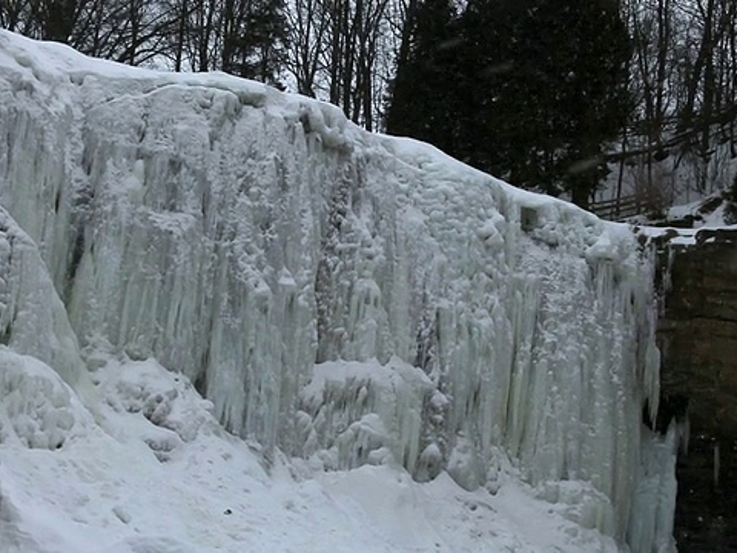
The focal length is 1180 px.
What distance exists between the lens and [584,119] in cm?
1874

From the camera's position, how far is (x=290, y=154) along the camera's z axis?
12.0 m

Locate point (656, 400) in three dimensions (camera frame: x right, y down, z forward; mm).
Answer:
(3482, 1495, 14301)

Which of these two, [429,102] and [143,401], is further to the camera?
[429,102]

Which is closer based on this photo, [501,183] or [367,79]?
[501,183]

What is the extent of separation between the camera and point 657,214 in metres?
18.7

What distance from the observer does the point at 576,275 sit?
14194 mm

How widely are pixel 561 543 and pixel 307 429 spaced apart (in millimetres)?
3267

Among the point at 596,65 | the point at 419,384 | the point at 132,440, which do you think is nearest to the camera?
the point at 132,440

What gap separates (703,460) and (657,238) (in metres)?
2.75

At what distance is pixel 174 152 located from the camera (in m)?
11.3

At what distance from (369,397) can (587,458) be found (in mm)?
3060

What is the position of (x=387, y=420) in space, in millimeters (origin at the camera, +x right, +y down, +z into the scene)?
(197, 1478, 12129)

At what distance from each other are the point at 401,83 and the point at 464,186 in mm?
7547

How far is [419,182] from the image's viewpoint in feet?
44.3

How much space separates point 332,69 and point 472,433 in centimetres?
1385

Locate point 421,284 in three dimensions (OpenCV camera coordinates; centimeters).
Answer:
(58, 9, 1300)

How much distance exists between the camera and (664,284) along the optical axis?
572 inches

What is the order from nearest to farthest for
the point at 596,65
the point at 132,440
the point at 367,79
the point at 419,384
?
the point at 132,440 < the point at 419,384 < the point at 596,65 < the point at 367,79

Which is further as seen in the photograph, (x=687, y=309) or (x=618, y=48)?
(x=618, y=48)

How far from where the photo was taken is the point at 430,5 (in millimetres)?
21597

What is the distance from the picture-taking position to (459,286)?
13.3 m

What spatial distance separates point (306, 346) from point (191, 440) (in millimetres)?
1879
